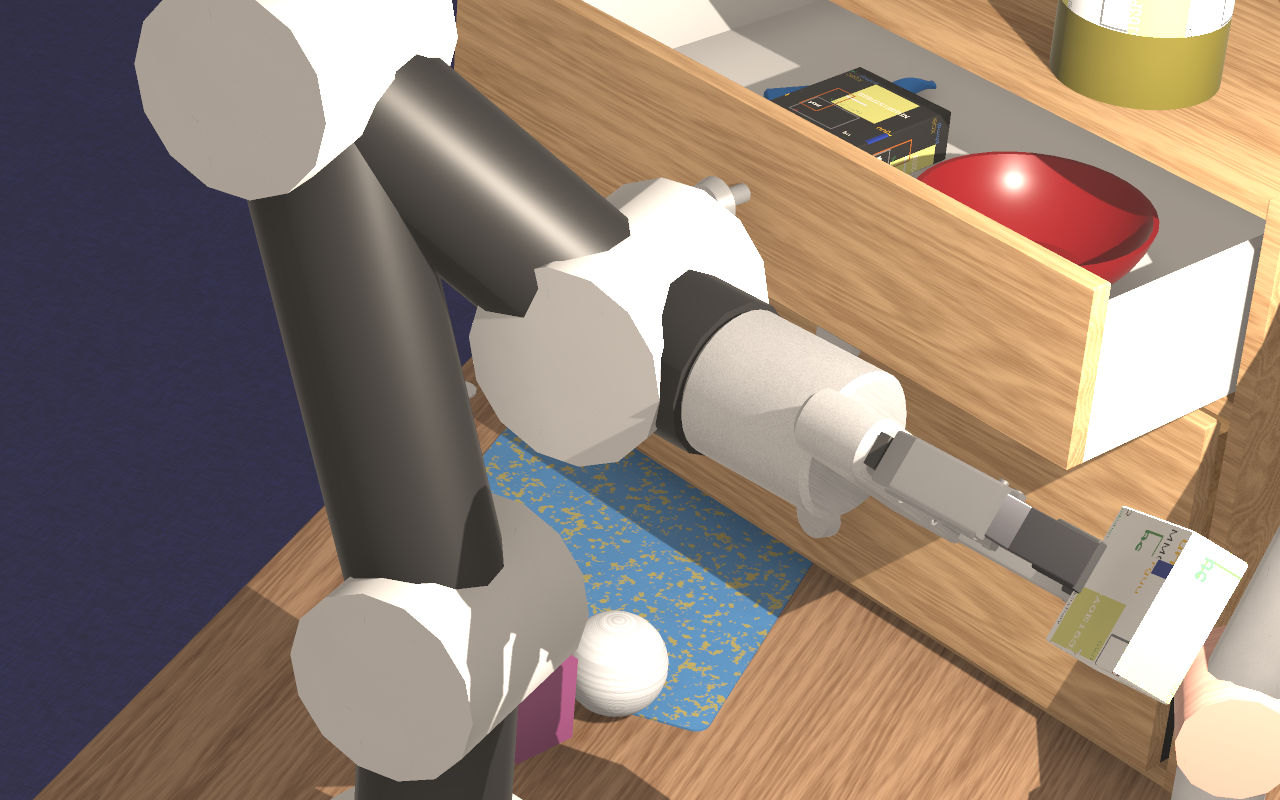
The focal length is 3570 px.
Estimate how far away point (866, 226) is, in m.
1.760
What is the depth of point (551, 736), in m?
1.888
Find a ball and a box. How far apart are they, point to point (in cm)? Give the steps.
Ball: at (619, 664), depth: about 188.3 cm
Box: at (1148, 603), depth: about 144.4 cm
Gap in the image plane: about 22.4 cm
Depth gap = 188.3 - 144.4 = 43.9 cm
Straight-line distance = sqrt(gap in the image plane^2 + depth gap^2) = sqrt(22.4^2 + 43.9^2) = 49.3 cm
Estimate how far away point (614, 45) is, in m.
1.864
